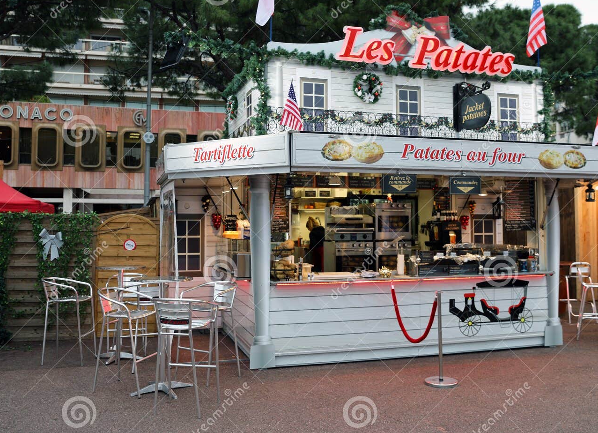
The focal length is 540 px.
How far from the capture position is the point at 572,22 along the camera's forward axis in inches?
743

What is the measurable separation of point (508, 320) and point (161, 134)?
17.2 metres

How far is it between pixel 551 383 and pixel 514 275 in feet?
7.72

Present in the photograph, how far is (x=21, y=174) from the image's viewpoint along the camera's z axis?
21.6 metres

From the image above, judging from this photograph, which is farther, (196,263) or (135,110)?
(135,110)

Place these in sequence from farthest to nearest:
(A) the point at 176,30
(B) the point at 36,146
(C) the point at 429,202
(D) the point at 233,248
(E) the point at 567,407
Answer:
(B) the point at 36,146, (A) the point at 176,30, (C) the point at 429,202, (D) the point at 233,248, (E) the point at 567,407

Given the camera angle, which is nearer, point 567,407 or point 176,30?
point 567,407

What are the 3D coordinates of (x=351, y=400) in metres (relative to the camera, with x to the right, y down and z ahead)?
(0.59, 2.05, 6.02)

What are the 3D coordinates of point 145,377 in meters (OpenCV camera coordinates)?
(-1.98, 2.07, 6.89)

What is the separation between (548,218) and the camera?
9204mm

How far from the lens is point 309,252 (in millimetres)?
11723

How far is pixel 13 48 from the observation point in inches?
1329

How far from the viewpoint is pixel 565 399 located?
6.13 m

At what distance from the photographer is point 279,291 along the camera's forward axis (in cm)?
760

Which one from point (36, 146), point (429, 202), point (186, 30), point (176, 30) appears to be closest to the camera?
point (186, 30)

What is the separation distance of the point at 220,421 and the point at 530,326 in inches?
227

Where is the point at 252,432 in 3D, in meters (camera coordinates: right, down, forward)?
(-0.43, 2.01, 5.01)

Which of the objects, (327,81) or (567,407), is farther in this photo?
(327,81)

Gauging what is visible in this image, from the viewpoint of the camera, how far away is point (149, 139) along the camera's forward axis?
15.0m

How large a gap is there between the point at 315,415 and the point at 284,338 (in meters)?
2.14

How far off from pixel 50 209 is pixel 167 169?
6577 millimetres

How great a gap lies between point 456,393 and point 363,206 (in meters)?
6.13

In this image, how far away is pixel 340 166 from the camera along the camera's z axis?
7.38m
